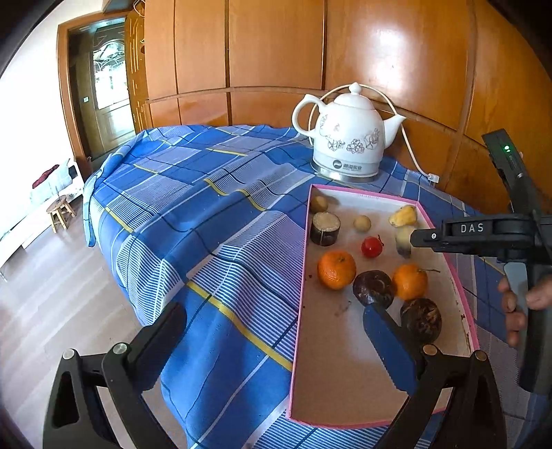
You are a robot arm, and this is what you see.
Who's closer to the camera, point (195, 249) or point (366, 292)? point (366, 292)
point (261, 352) further from lens than point (158, 176) No
How far is it from point (225, 296) over to point (226, 172) (millimeters)? Just the number. 270
Camera-to-point (263, 223) range (millimeters)? Just the number. 277
If I drew a straight line from point (261, 352) to point (195, 249), how long would it be (millimeters)? Just the number. 139
So how far is point (366, 292) from point (158, 176) (millimeters)? Just the number. 480
Give the depth of point (226, 172) relative to the camera. Give it in millimeters. Just the number. 385
Say the depth of point (225, 296). Give it in millimeters. Just the number. 191
